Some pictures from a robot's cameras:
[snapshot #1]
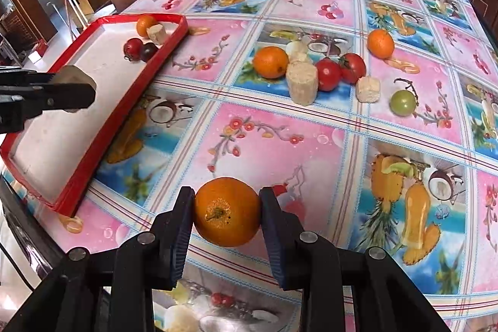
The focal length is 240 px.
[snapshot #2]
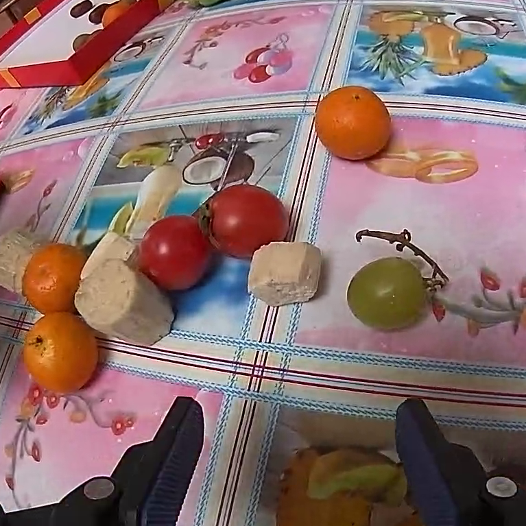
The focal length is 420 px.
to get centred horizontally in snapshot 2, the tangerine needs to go right.
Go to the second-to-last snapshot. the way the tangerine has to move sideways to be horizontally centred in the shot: left.
